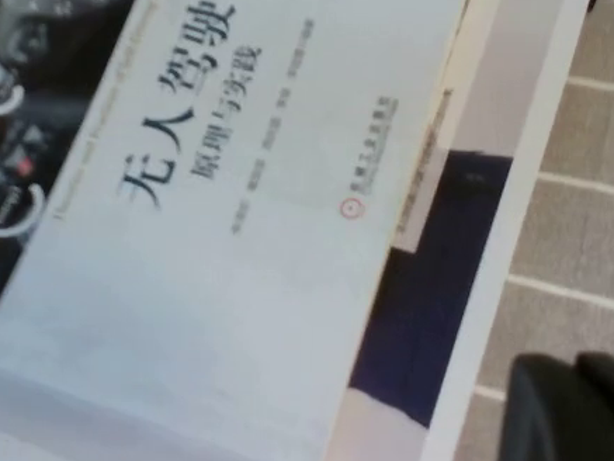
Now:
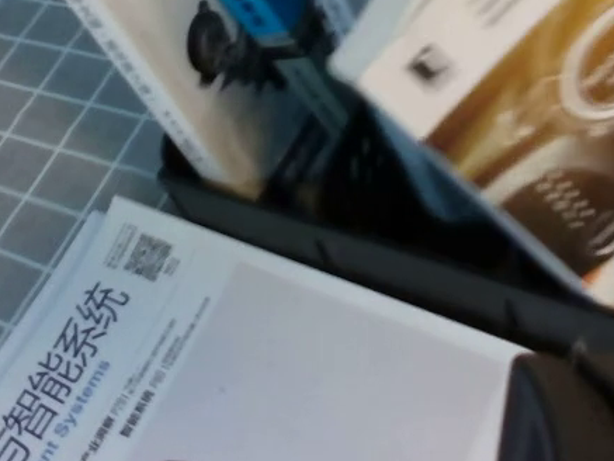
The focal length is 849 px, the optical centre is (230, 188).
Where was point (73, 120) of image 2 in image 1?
out of view
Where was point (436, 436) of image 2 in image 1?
[297, 7]
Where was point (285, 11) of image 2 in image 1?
out of view
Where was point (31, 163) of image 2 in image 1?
out of view
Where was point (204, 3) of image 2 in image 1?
out of view
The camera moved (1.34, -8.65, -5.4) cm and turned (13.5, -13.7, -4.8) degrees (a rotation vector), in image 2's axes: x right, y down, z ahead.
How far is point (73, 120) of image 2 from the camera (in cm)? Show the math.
Match in image 1: out of view, so can't triangulate
Depth by eye ≈ 59.2 cm
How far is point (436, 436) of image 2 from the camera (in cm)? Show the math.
Match in image 1: (297, 7)
Lens distortion: small
Corrected for the turn = (297, 7) rotated by (-13.5, 13.7, 4.8) degrees = (513, 222)
Parallax in y = 222 − 436 = -214 px
Pixels from centre = 222 − 188 = 34 px
Depth = (focal length × move down − pixels from centre × move ahead) ÷ parallax = (849 × (-8.65) − 34 × (-5.4)) ÷ (-214) = (-7343.85 − (-183.6)) ÷ (-214) = -7160.25 ÷ (-214) = 33.5 cm
